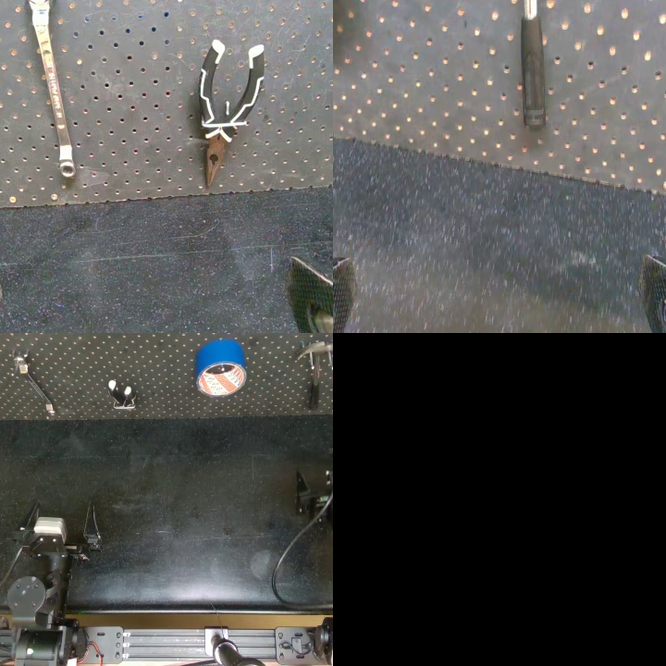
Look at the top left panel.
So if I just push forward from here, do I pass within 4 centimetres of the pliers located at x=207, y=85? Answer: Nope.
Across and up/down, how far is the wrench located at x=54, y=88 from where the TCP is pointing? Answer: Left by 9.9 centimetres, then up by 0.9 centimetres.
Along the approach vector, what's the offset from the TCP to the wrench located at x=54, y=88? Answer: About 23.5 centimetres.
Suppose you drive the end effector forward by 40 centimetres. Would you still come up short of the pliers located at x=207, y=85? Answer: Nope.
